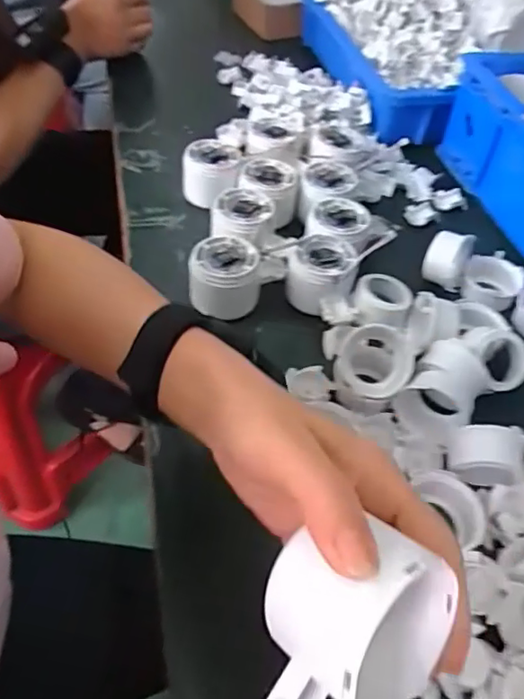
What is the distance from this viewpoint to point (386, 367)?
46.2cm

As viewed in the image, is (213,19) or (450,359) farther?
(213,19)

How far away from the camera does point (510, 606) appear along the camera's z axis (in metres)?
0.334

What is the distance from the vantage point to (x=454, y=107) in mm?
632

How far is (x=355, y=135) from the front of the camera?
619 millimetres

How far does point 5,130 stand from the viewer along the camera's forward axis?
627 millimetres

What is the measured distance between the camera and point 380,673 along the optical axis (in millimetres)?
219

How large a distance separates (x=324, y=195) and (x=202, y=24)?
0.847 m

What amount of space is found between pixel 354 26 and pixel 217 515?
0.634m

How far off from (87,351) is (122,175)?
1.016 ft

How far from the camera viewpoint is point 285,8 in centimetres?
85.2

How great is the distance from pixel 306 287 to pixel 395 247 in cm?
14.7

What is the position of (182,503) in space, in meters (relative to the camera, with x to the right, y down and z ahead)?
(-0.075, 0.145, 0.554)

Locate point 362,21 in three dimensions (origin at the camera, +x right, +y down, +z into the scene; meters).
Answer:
(0.131, -0.427, 0.720)

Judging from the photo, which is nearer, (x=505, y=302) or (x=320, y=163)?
(x=505, y=302)

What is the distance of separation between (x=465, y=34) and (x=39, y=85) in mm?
510

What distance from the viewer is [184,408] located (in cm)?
29.0

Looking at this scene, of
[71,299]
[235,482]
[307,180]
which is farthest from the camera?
[307,180]

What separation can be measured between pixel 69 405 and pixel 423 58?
0.771 metres

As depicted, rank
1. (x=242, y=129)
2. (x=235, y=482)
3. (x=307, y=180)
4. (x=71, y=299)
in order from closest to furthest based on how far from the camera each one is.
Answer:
(x=235, y=482)
(x=71, y=299)
(x=307, y=180)
(x=242, y=129)

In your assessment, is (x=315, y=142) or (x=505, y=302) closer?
(x=505, y=302)

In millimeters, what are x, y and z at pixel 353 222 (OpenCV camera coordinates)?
(86, -119, 525)

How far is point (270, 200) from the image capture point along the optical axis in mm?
530
